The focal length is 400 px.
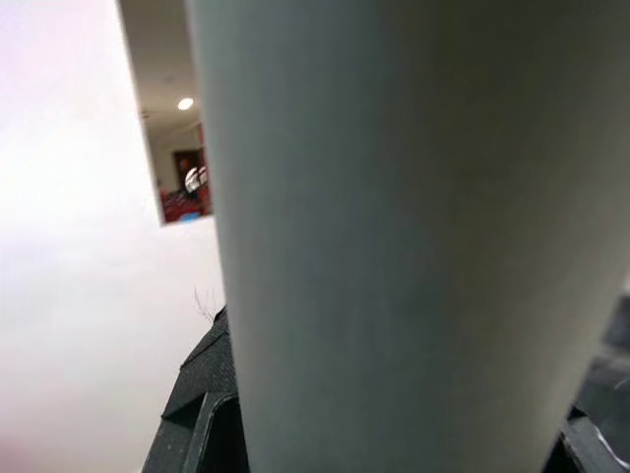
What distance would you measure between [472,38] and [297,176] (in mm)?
20

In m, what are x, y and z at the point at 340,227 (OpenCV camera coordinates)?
(0.003, -0.001, 0.042)

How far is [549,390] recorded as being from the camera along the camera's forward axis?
0.052m

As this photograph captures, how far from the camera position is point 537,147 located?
0.037 metres

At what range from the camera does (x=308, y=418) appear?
0.181 ft

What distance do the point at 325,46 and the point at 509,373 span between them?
0.140 feet

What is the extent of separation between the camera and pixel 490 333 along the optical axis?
4.5cm

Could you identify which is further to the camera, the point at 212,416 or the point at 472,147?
the point at 212,416

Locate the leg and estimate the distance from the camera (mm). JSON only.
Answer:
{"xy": [394, 247], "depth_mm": 42}

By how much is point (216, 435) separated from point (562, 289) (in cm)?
5.2

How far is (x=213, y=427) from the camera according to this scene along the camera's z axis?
0.061 metres

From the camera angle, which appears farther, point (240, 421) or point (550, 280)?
point (240, 421)

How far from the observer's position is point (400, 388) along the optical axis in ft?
0.160

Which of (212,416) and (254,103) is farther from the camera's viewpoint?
(212,416)

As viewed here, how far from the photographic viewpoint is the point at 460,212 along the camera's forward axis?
0.129 ft

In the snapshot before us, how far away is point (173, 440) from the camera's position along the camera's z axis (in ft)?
0.198

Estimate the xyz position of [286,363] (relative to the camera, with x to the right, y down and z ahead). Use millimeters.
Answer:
(-4, 17, 52)

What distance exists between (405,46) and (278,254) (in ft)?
0.082
